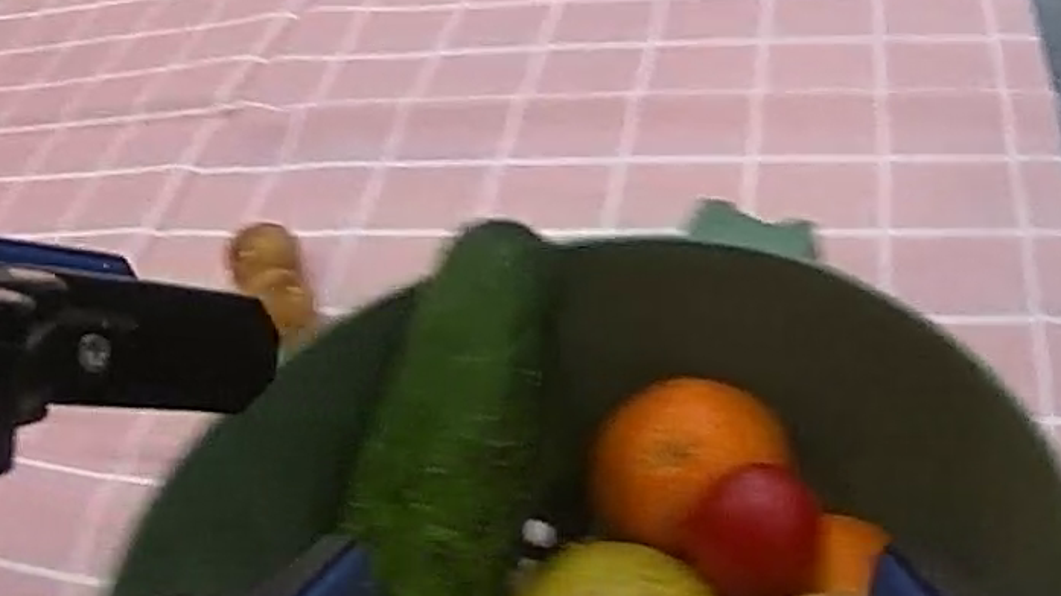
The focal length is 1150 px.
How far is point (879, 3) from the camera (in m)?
0.467
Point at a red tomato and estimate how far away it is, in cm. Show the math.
Pixel: (754, 531)
Endpoints: (711, 586), (809, 488)
Size in pixels = √((809 - 711)² + (586 - 488)²) = 139 px
True size ≈ 2.8 cm
Distance from the camera = focal length × true size / size in pixels = 1150 × 2.8 / 139 = 23.2 cm
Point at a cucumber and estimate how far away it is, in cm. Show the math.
Pixel: (440, 497)
Endpoints: (347, 493), (519, 541)
Size in pixels = √((519 - 347)² + (541 - 493)²) = 179 px
True size ≈ 3.8 cm
Distance from the camera = focal length × true size / size in pixels = 1150 × 3.8 / 179 = 24.4 cm
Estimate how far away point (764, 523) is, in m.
0.228
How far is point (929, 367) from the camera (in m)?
0.235
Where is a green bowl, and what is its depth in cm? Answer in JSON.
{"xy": [906, 435], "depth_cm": 24.4}
